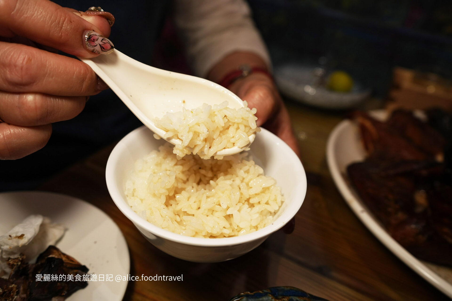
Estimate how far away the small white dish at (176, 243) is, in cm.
29.7
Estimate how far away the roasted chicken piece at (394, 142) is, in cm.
47.3
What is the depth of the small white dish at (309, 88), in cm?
53.0
